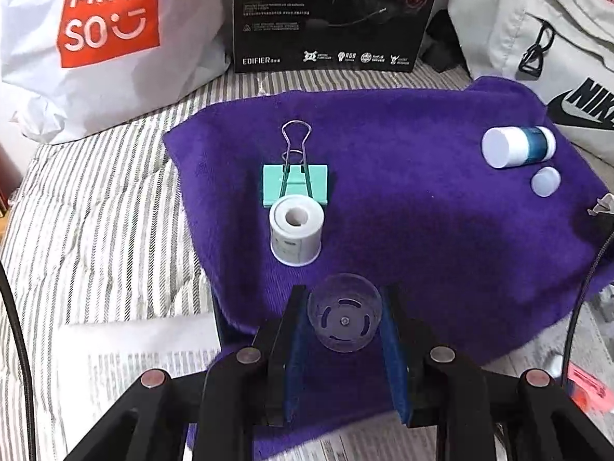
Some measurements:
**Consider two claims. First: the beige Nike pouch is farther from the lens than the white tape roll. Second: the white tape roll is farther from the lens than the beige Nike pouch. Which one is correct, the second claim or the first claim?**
The first claim.

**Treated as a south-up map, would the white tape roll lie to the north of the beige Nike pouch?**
Yes.

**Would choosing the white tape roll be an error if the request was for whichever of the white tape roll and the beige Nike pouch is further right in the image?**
Yes.

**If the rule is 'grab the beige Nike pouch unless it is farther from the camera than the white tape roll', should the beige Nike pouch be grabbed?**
No.

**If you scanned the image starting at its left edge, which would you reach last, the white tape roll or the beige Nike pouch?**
The beige Nike pouch.

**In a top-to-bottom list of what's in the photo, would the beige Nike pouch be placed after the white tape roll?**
No.

